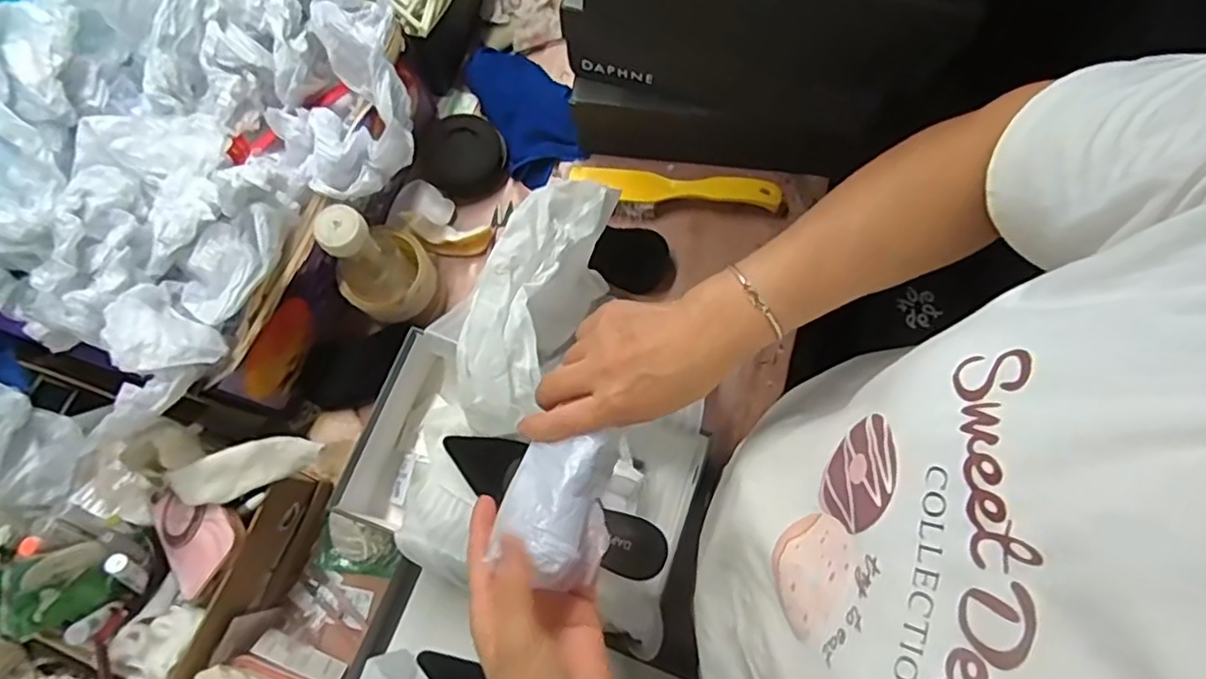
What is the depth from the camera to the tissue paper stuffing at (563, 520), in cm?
38.6
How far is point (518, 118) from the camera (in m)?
0.734
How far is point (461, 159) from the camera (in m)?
0.715
